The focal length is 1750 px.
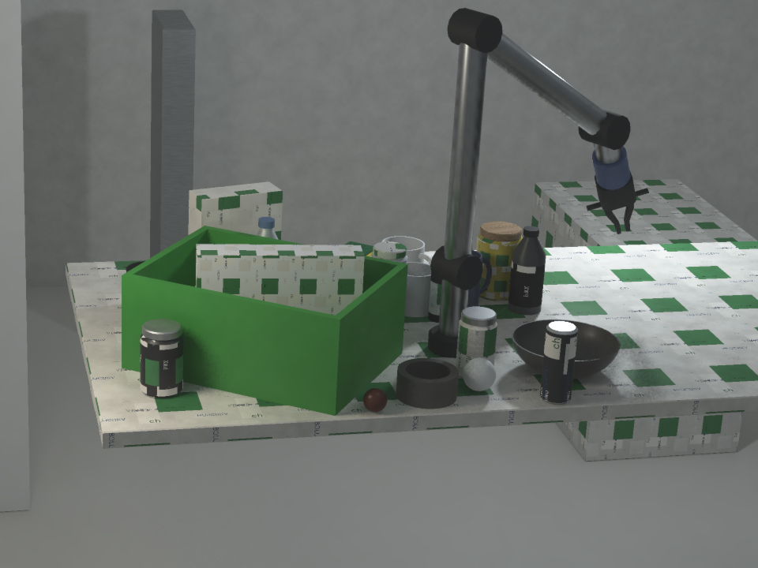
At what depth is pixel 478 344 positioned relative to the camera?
3.004 meters

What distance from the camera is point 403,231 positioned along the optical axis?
590.1cm

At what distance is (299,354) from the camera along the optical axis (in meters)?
2.862

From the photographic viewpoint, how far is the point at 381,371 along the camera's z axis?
10.002 ft

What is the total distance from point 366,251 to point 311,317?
705 mm

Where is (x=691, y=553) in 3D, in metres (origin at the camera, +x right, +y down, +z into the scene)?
(0.757, 0.654, 4.255)

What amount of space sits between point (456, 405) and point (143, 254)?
294.0 cm

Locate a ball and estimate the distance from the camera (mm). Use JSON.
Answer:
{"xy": [375, 400], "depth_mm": 2871}

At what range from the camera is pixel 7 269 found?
13.263ft

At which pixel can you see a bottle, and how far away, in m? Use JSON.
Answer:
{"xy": [527, 274], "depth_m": 3.312}

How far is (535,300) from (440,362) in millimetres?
416

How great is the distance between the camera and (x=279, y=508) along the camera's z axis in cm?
435.7

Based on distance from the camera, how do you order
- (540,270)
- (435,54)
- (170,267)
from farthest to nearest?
(435,54) → (540,270) → (170,267)

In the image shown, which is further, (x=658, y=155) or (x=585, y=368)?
(x=658, y=155)

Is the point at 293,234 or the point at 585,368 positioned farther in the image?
the point at 293,234

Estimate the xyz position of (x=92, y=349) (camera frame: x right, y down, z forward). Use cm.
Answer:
(-50.1, 11.6, 307.4)

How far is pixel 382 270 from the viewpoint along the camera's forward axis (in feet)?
10.112

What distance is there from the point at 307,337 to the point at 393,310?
25.0cm

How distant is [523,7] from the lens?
5714 millimetres
